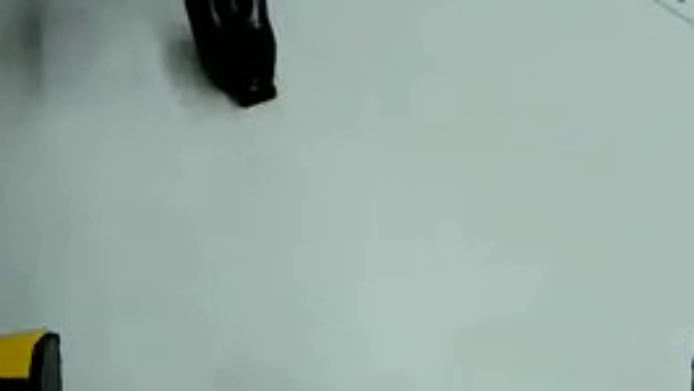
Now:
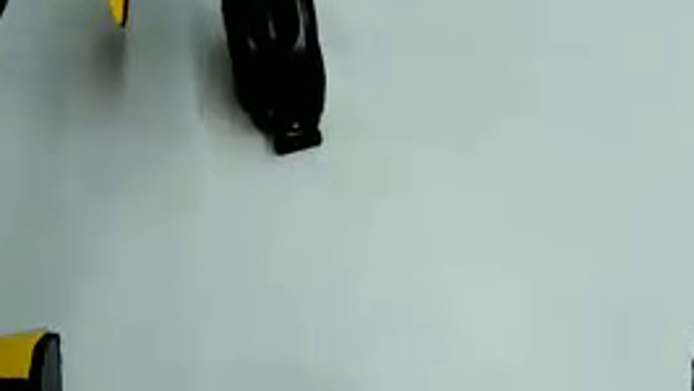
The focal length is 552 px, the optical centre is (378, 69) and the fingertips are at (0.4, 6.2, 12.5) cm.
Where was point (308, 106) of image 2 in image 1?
[264, 67]
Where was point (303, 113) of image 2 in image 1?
[260, 72]
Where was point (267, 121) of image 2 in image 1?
[228, 84]
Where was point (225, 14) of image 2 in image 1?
out of view
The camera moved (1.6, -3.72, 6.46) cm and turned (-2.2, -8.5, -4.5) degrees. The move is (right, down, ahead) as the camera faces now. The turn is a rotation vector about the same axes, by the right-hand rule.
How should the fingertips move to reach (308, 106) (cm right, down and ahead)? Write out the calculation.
Same point in image 1: (264, 67)
Lens distortion: small
Corrected for the turn = (264, 67) rotated by (2.2, 8.5, 4.5) degrees = (349, 40)
Parallax in y = 40 − 106 = -66 px
Pixels from centre = 40 − 69 = -29 px
Depth = (focal length × move down − pixels from centre × move ahead) ÷ parallax = (552 × (-3.72) − (-29) × 6.46) ÷ (-66) = (-2053.44 − (-187.34)) ÷ (-66) = -1866.1 ÷ (-66) = 28.3 cm
Right of the camera = (x − centre x) × depth ÷ focal length = (308 − 378) × 28.3 ÷ 552 = -3.6 cm
Down from the camera = (y − centre y) × depth ÷ focal length = (106 − 69) × 28.3 ÷ 552 = 1.9 cm
Offset = (right, down, depth) − fingertips = (-3.6, 1.9, 28.3) − (0.4, 6.2, 12.5) = (-4.0, -4.3, 15.8) cm
Would closing now pinch that exact spot? no
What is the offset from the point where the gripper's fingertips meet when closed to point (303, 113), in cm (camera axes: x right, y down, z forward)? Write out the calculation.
Same point in image 1: (260, 72)
Lens distortion: small
Corrected for the turn = (260, 72) rotated by (2.2, 8.5, 4.5) degrees = (344, 45)
Parallax in y = 45 − 113 = -68 px
Pixels from centre = 45 − 69 = -24 px
Depth = (focal length × move down − pixels from centre × move ahead) ÷ parallax = (552 × (-3.72) − (-24) × 6.46) ÷ (-68) = (-2053.44 − (-155.04)) ÷ (-68) = -1898.4 ÷ (-68) = 27.9 cm
Right of the camera = (x − centre x) × depth ÷ focal length = (303 − 378) × 27.9 ÷ 552 = -3.8 cm
Down from the camera = (y − centre y) × depth ÷ focal length = (113 − 69) × 27.9 ÷ 552 = 2.2 cm
Offset = (right, down, depth) − fingertips = (-3.8, 2.2, 27.9) − (0.4, 6.2, 12.5) = (-4.2, -4.0, 15.4) cm
Would closing now pinch that exact spot? no
